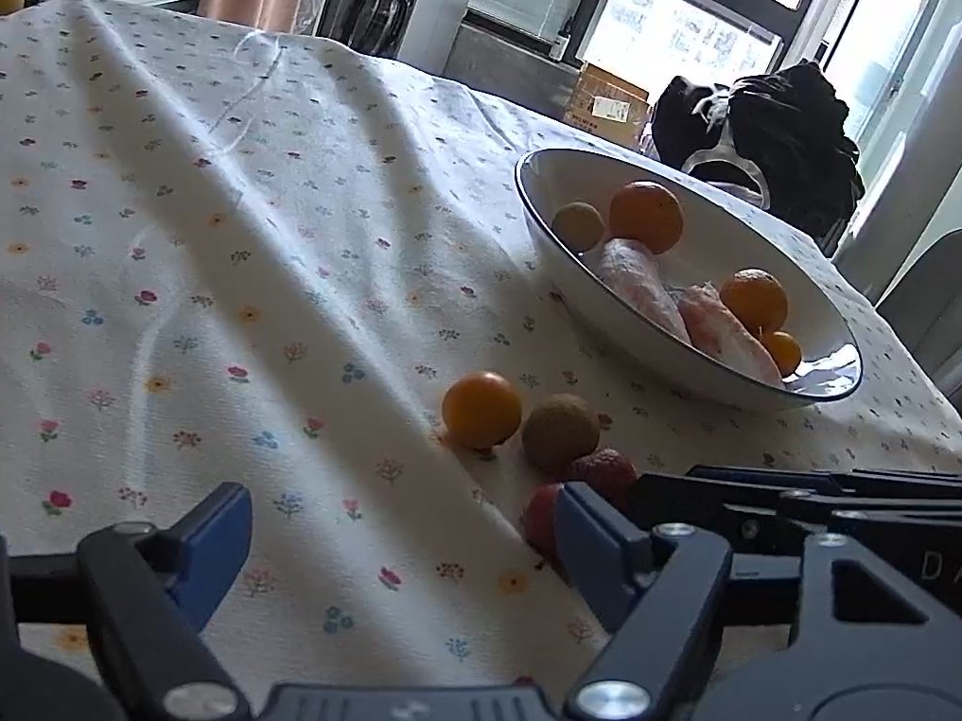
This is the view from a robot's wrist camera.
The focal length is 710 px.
Looking at the picture, what's the actual width of the small orange fruit at x=480, y=408? (Unit: cm) Answer: 2.5 centimeters
From the camera, how far is the white plate? (Unit: cm) Answer: 39.9 centimeters
How distant is the small orange fruit at x=480, y=408 from the white plate at x=716, y=246? (Unit: cm) Answer: 25.7 centimeters
